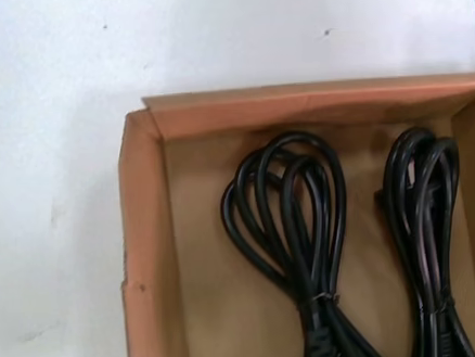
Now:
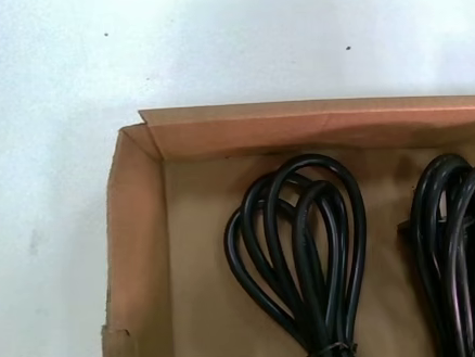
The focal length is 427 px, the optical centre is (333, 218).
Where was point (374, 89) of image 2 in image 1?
[351, 70]
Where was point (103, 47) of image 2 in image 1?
[103, 39]
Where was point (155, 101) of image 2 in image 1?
[153, 87]
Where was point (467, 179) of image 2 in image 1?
[432, 149]
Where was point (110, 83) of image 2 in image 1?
[111, 72]
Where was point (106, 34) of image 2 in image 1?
[105, 26]
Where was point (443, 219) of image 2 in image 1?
[411, 185]
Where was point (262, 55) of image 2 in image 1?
[248, 42]
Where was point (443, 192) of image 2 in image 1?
[411, 161]
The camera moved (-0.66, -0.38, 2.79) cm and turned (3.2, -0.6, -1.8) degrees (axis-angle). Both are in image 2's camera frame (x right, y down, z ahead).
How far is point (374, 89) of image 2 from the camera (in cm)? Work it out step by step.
In image 1: (351, 70)
Lens distortion: small
Without the rotation = (351, 70) rotated by (-3.2, 0.6, 1.8) degrees = (359, 97)
Parallax in x = 359 − 374 = -15 px
Pixels from centre = 359 − 333 = 26 px
Depth = (focal length × move right − pixels from centre × move ahead) / parallax = (427 × (-0.66) − 26 × 2.79) / (-15) = (-281.82 − 72.54) / (-15) = -354.36 / (-15) = 23.6 cm
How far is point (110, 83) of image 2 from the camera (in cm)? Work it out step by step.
In image 1: (111, 72)
Lens distortion: small
Without the rotation = (111, 72) rotated by (-3.2, 0.6, 1.8) degrees = (125, 92)
Parallax in x = 125 − 110 = 15 px
Pixels from centre = 125 − 333 = -208 px
Depth = (focal length × move right − pixels from centre × move ahead) / parallax = (427 × (-0.66) − (-208) × 2.79) / 15 = (-281.82 − (-580.32)) / 15 = 298.5 / 15 = 19.9 cm
